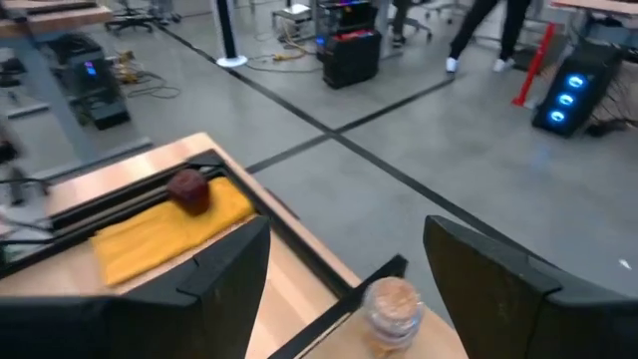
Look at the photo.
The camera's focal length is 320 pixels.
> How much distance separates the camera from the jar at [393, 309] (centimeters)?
~21.1 cm
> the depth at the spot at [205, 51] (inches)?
~134.1 in
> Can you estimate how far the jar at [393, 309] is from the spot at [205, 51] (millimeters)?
~3712 mm
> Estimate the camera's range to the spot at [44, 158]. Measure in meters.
~1.966 m
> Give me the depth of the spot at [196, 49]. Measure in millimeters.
~3460 mm
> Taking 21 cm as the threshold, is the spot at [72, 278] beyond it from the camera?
yes
